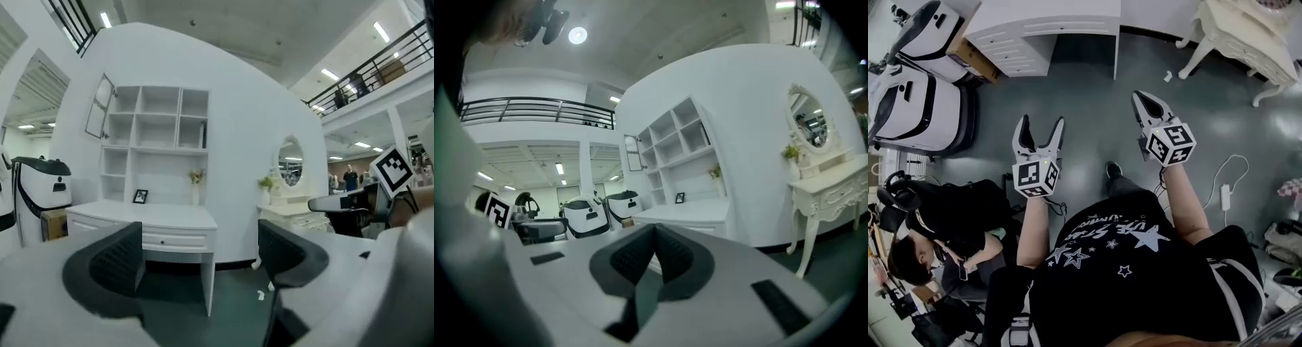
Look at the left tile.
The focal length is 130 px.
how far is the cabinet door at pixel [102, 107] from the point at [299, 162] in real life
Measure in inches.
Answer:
92.0
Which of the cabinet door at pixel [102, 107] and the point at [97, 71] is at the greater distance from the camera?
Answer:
point at [97, 71]
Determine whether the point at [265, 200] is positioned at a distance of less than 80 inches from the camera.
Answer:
yes
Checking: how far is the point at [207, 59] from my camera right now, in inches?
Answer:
56.0
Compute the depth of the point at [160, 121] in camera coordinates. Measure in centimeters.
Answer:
119.4
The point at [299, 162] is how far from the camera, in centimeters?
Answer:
165.7
